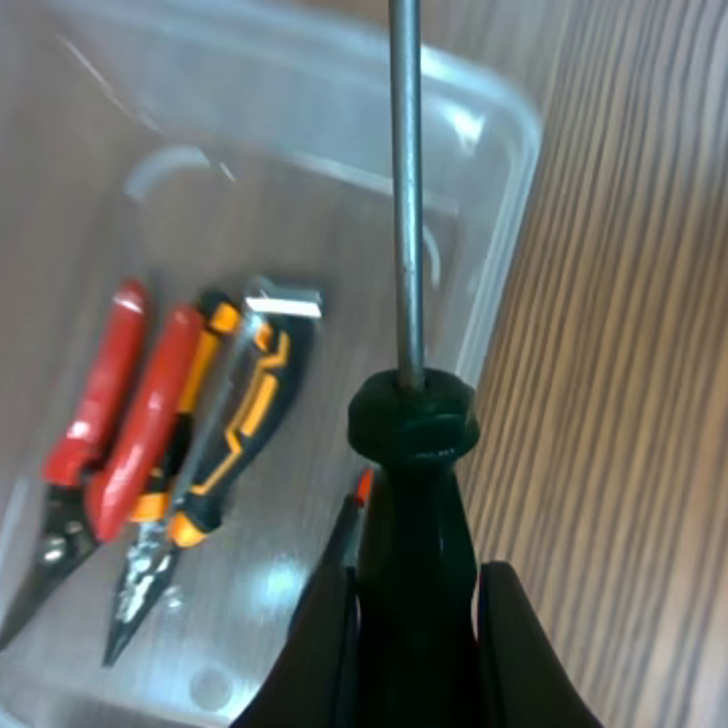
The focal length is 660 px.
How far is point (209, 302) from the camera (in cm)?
28.6
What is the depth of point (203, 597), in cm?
28.9
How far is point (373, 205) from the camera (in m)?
0.298
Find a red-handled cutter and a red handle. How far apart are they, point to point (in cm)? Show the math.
Red-handled cutter: at (92, 494), depth ≈ 26.7 cm
Red handle: at (79, 447), depth ≈ 27.3 cm
Difference across the image ≈ 2.0 cm
Depth difference = 27.3 − 26.7 = 0.6 cm
Straight-line distance = √(difference across the image² + depth difference²) = √(2.0² + 0.6²) = 2.1 cm
